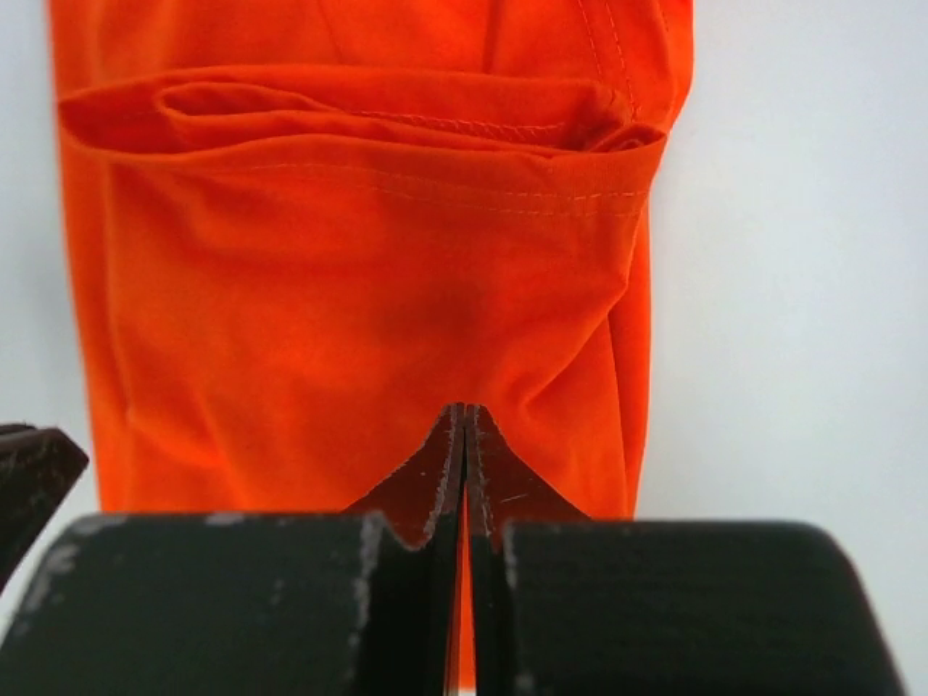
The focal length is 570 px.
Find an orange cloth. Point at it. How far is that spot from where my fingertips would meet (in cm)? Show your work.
Where the fingertips would meet: at (466, 416), depth ≈ 14.9 cm
Orange cloth: at (353, 216), depth ≈ 17.1 cm
Ahead = object depth - fingertip depth = 17.1 - 14.9 = 2.2 cm
Right of the fingertips ≈ -3.4 cm
Down from the fingertips ≈ -5.8 cm
Distance = √(ahead² + right² + down²) = √(2.2² + (-3.4)² + (-5.8)²) = 7.1 cm
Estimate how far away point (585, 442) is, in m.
0.182
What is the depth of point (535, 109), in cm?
15.6
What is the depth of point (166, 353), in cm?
17.7
